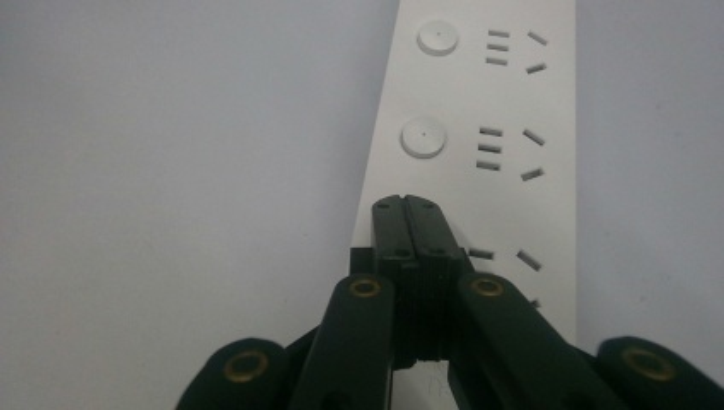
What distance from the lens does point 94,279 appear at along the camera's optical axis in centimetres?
13.8

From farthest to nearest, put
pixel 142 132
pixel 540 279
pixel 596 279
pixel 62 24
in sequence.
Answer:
pixel 62 24
pixel 142 132
pixel 596 279
pixel 540 279

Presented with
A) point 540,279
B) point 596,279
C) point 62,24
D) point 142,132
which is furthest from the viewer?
point 62,24

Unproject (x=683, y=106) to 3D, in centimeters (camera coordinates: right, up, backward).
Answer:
(14.3, 4.4, -16.4)

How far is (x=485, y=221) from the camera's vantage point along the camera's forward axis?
0.113 m

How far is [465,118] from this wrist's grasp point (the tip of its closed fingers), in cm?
4.6

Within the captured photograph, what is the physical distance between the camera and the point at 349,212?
5.80 inches

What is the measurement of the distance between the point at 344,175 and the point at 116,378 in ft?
0.356

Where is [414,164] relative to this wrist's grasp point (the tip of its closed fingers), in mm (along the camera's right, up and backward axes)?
(8, 19, -7)

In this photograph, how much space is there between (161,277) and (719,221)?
0.218 metres

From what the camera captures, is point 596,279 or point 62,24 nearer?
point 596,279

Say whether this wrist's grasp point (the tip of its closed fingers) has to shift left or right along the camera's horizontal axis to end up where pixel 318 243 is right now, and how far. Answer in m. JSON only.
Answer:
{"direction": "left", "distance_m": 0.025}

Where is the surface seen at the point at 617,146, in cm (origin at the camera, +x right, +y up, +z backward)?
(10.9, 2.5, -15.7)

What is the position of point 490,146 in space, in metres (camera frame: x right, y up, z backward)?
(0.043, 0.019, -0.122)

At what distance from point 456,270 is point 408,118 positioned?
0.222ft

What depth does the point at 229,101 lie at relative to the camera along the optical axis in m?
0.165

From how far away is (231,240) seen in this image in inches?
5.64

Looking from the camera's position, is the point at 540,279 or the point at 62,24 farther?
the point at 62,24

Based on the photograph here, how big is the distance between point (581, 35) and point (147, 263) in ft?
0.713

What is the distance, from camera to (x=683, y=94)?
16.6cm

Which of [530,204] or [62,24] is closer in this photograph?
[530,204]

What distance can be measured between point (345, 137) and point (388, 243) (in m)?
0.090

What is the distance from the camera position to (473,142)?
0.122 m

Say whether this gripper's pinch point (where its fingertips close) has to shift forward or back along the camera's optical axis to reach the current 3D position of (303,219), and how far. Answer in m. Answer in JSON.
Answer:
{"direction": "forward", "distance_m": 0.034}

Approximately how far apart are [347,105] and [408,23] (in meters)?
0.042

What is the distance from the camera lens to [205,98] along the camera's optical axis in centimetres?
16.6

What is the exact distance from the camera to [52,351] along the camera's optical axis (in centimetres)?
12.9
